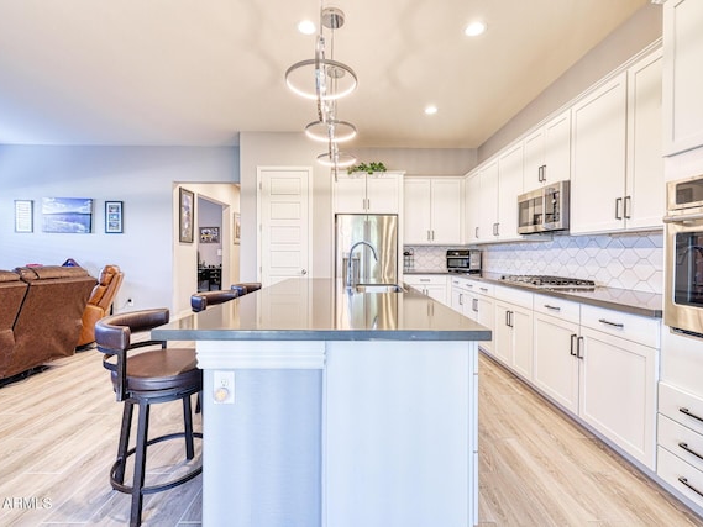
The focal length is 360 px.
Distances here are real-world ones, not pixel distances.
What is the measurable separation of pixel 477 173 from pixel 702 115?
3.19 meters

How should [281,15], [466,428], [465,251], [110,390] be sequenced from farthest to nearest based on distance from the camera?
1. [465,251]
2. [110,390]
3. [281,15]
4. [466,428]

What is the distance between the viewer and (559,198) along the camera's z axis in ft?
9.06

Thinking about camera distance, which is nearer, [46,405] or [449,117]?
[46,405]

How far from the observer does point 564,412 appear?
2527 mm

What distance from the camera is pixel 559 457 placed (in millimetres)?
2003

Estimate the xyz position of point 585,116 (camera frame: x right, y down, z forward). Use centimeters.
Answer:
(167, -105, 252)

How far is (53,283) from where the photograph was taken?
10.5ft

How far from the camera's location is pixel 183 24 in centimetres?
270

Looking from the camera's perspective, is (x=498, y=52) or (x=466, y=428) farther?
(x=498, y=52)

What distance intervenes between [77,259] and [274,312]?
599 centimetres

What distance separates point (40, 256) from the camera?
19.1 ft

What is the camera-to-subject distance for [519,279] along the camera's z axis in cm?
351

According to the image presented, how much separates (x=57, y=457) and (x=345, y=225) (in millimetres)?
3638

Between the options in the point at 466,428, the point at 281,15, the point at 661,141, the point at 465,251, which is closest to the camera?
the point at 466,428

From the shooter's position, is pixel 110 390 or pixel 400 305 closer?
pixel 400 305

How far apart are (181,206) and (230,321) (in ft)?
18.4

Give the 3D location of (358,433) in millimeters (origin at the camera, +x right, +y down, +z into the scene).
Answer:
(27, 567, 1189)

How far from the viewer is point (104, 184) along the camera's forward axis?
578 cm

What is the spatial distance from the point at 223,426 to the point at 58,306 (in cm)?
308

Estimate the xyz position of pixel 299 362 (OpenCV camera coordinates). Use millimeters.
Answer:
(-172, 331, 1204)

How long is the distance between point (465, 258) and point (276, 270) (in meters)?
2.73

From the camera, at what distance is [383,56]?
3033mm
